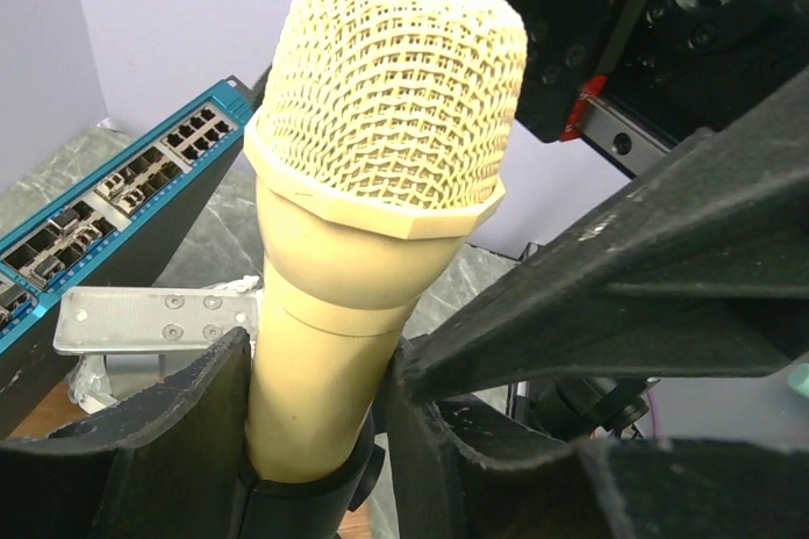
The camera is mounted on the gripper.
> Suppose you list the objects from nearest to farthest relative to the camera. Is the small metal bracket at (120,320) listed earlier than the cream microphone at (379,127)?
no
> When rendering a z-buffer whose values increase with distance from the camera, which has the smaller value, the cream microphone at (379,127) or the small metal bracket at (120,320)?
the cream microphone
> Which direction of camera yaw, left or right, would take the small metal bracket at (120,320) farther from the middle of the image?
right
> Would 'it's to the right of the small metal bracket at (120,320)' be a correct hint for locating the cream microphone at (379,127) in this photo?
yes
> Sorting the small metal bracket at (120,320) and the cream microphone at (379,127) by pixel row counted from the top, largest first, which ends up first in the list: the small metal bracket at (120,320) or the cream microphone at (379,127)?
the small metal bracket
